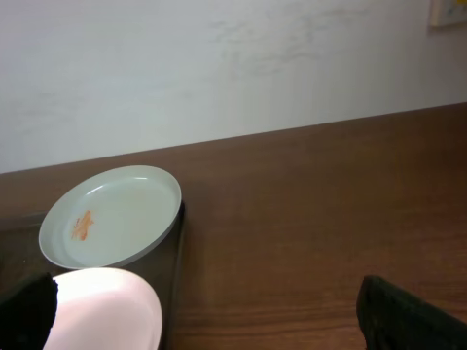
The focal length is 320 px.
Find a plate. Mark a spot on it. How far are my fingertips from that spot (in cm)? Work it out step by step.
Where the fingertips would meet: pixel (204, 289), depth: about 9.5 cm
Plate: pixel (109, 220), depth: about 42.7 cm
Forward = object depth - fingertip depth = 42.7 - 9.5 = 33.2 cm
Right of the fingertips: about -13.0 cm
Down from the fingertips: about 2.8 cm
Straight-line distance = sqrt(forward^2 + right^2 + down^2) = sqrt(33.2^2 + (-13.0)^2 + 2.8^2) = 35.8 cm
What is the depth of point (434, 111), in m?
0.56
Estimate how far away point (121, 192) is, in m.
0.47
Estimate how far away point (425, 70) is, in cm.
53.8
